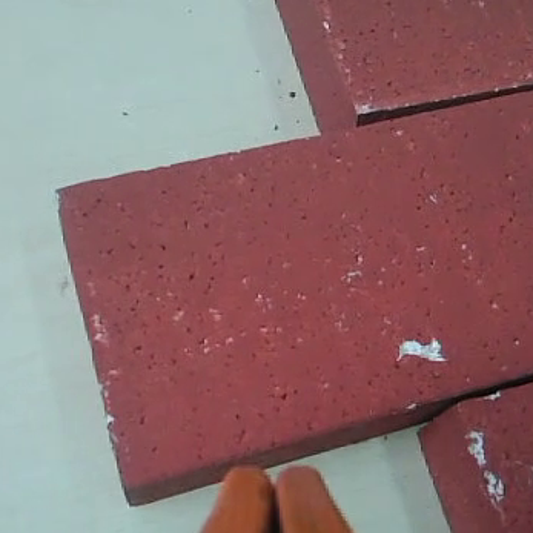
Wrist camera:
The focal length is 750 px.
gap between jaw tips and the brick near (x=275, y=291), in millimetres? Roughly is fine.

Approx. 170mm.

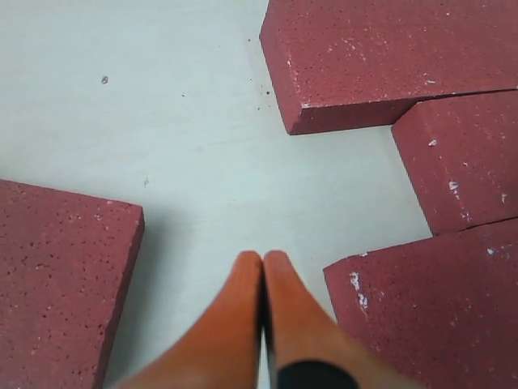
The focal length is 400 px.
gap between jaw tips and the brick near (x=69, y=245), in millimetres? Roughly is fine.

Approx. 182mm.

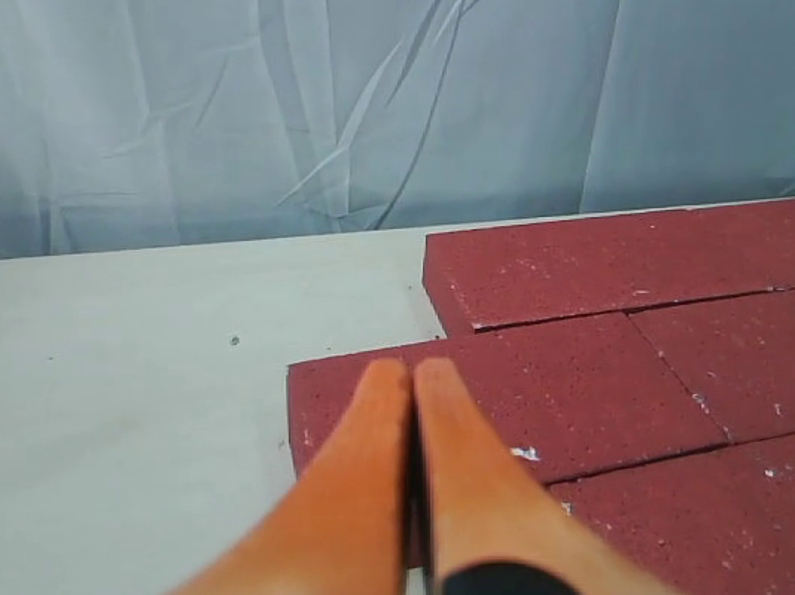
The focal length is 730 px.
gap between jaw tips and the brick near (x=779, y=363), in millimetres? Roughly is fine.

Approx. 435mm.

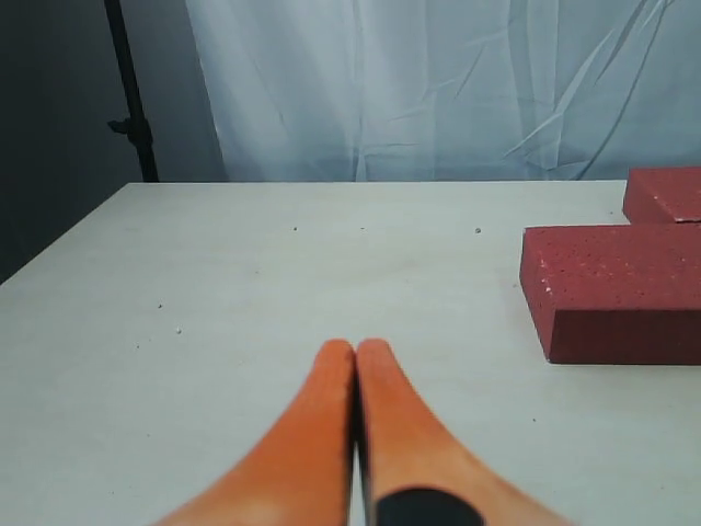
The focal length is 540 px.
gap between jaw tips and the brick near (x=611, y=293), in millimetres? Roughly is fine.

Approx. 316mm.

